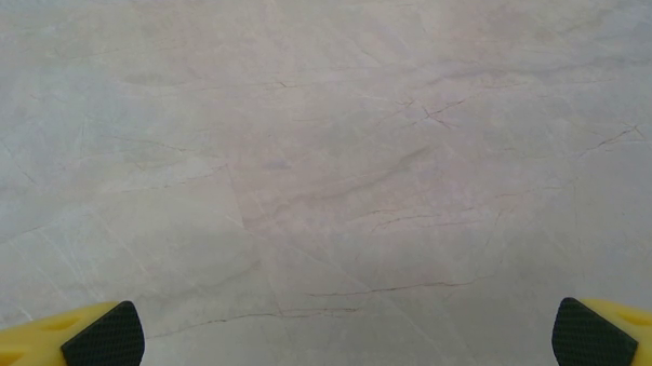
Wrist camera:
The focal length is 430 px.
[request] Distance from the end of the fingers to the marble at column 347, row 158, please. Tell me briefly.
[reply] Around 4.9 inches, I'd say.
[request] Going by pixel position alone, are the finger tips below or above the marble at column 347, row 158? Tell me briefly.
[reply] The finger tips appear below the marble at column 347, row 158 in the photo.
